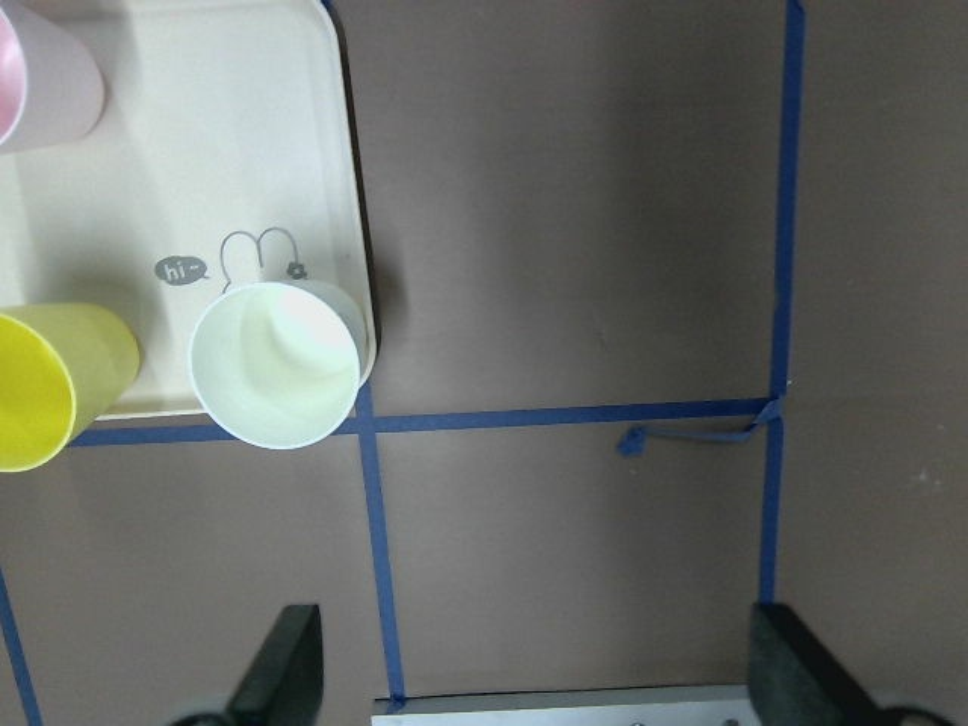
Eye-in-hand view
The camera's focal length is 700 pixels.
<question>Along the direction of approach, how far does the pink cup lie ahead of the tips?
1) 159 mm
2) 90 mm
3) 52 mm
4) 29 mm</question>
<answer>1</answer>
<question>Need to know: does aligning with the pink cup require a leftward move of the jaws?
1) No
2) Yes</question>
<answer>2</answer>
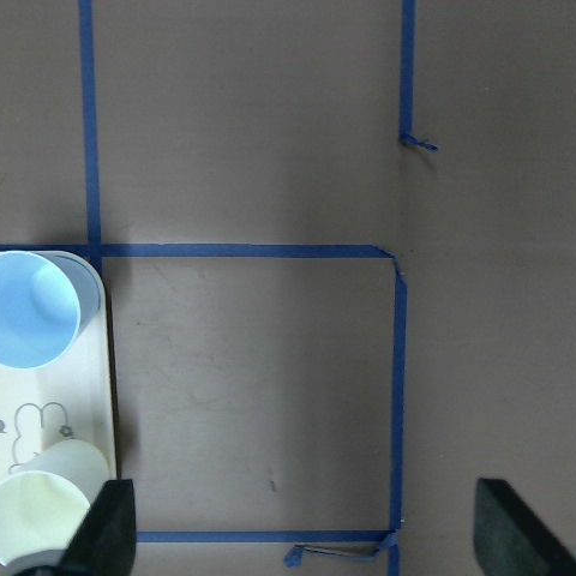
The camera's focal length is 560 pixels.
<question>Along the direction of approach, how far does the cup @ (28, 303) lie ahead of the tips?
1) 269 mm
2) 529 mm</question>
<answer>1</answer>
<question>Need to know: does aligning with the cup @ (28, 303) require a leftward move of the jaws?
1) Yes
2) No</question>
<answer>1</answer>
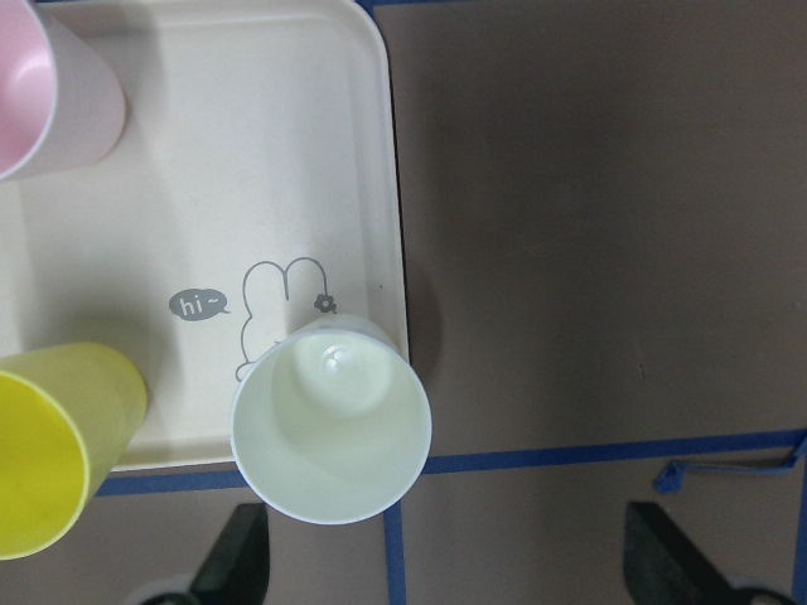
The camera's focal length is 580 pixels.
<question>Along the direction of approach, how far does the pink cup lie ahead of the tips?
1) 26 mm
2) 55 mm
3) 116 mm
4) 246 mm</question>
<answer>2</answer>
<question>Need to know: does aligning with the pink cup require a leftward move of the jaws?
1) No
2) Yes</question>
<answer>2</answer>
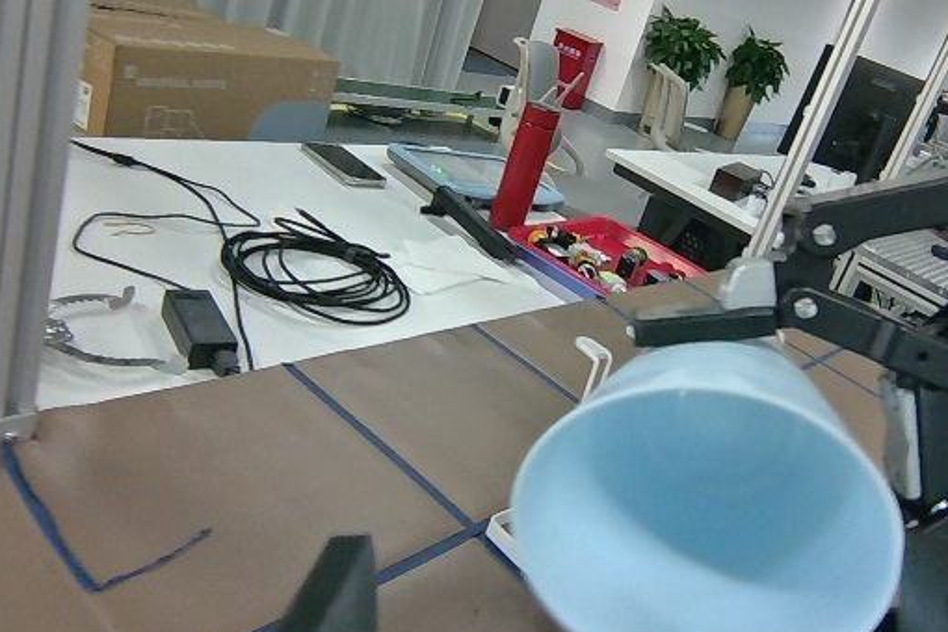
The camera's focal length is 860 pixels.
<question>Along the direction of approach, how far does the blue cup lie ahead of the tips?
1) 272 mm
2) 39 mm
3) 75 mm
4) 143 mm</question>
<answer>2</answer>
<question>Need to know: does aligning with the blue cup require a leftward move of the jaws?
1) No
2) Yes</question>
<answer>1</answer>
